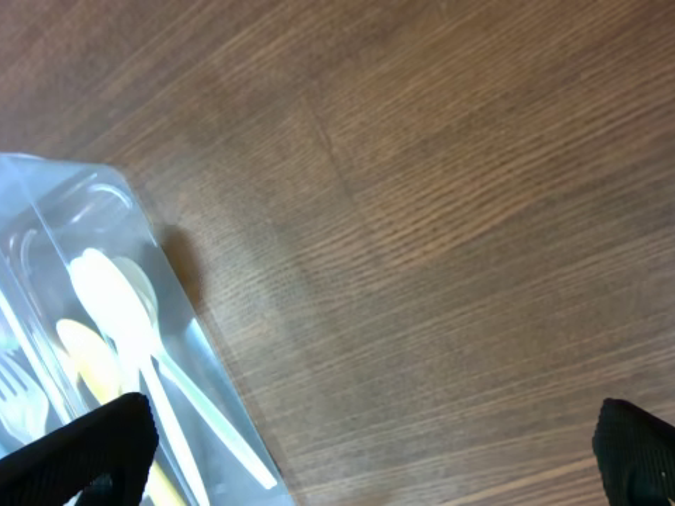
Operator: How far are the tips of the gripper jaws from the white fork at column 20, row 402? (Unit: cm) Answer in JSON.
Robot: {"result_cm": 33.5}
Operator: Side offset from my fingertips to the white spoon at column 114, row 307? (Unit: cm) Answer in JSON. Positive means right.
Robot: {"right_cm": -14.4}
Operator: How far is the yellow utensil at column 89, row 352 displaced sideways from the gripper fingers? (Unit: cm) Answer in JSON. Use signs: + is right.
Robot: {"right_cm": -16.9}
